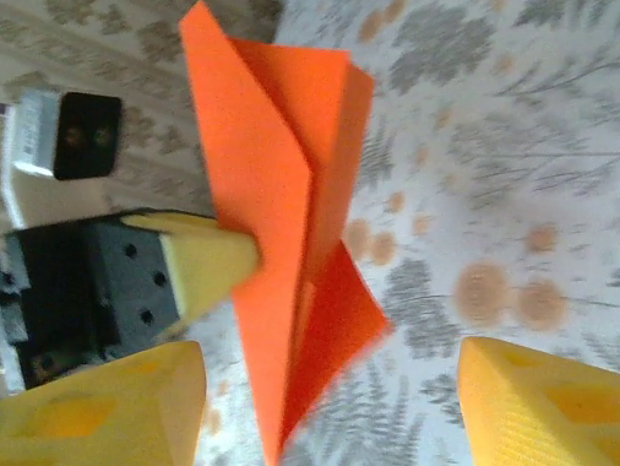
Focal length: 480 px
* **fingertip distance (the orange paper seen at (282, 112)):** 13cm
